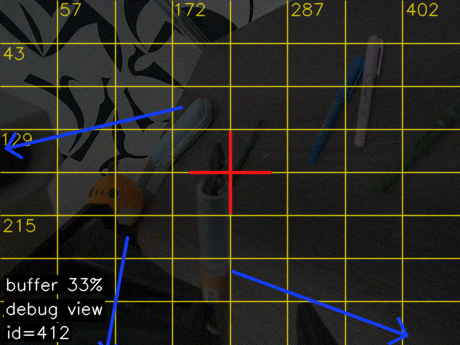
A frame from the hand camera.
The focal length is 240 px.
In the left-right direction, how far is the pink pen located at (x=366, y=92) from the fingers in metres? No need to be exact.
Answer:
right 0.12 metres
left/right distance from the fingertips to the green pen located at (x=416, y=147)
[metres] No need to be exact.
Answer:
right 0.14 metres
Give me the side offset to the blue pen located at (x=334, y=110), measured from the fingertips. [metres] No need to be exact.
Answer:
right 0.09 metres
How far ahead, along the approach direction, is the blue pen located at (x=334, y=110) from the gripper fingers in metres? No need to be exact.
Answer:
around 0.22 metres
